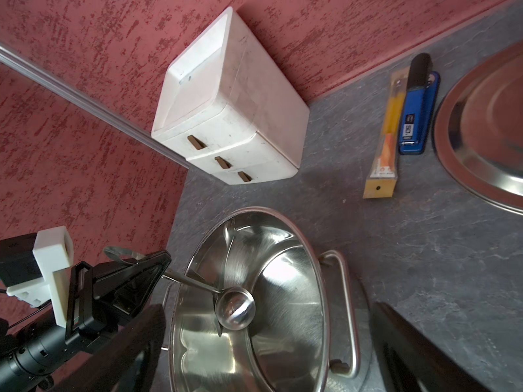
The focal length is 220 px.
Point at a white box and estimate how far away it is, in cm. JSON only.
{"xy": [229, 98], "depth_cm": 37.3}
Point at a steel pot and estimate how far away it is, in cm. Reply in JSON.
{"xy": [255, 252], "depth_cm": 43.5}
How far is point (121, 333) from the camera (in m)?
0.08
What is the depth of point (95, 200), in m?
0.71
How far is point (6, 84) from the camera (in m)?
0.60
